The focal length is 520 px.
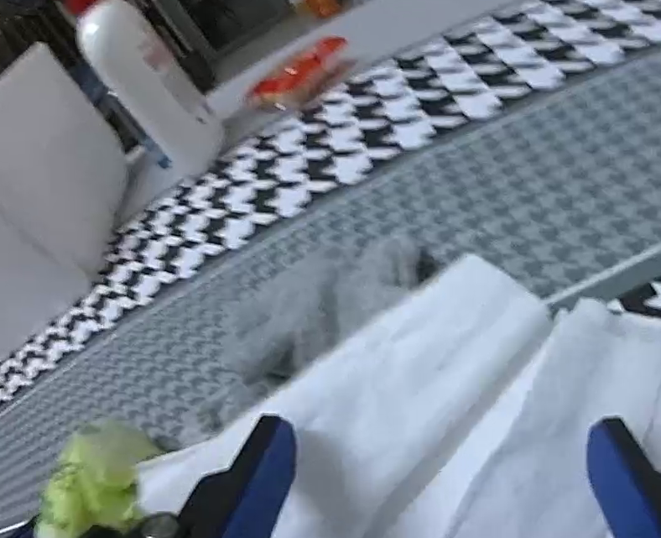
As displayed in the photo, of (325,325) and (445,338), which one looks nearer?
(445,338)

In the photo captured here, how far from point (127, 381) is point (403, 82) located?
229mm

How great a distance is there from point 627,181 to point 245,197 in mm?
211

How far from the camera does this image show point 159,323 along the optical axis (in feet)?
0.88

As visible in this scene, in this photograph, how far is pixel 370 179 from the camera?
244mm

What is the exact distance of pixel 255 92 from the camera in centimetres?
37.1

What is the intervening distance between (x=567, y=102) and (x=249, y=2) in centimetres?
389.6

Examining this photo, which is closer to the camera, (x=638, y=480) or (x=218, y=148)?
(x=638, y=480)

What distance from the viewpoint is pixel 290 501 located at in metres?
0.12

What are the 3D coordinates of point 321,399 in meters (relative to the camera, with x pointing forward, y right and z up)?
(0.129, -0.003, -0.033)

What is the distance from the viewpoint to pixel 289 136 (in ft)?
1.06

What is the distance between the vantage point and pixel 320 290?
0.526 feet

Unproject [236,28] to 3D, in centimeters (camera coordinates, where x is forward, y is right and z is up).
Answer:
(363.6, -79.9, 182.7)

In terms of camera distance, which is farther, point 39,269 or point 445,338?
point 39,269

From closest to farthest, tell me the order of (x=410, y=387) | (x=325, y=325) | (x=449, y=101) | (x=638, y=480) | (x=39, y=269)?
(x=638, y=480) → (x=410, y=387) → (x=325, y=325) → (x=449, y=101) → (x=39, y=269)

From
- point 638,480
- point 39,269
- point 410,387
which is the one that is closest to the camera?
point 638,480

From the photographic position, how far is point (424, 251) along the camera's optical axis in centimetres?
19.2

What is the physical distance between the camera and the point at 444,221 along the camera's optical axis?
7.77 inches

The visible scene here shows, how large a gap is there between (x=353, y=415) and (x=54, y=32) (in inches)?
163.65

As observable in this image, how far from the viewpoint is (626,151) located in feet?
0.56

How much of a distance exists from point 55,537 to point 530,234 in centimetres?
20.3

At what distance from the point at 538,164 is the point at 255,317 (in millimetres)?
124

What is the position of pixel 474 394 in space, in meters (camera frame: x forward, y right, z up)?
(0.118, 0.034, -0.031)
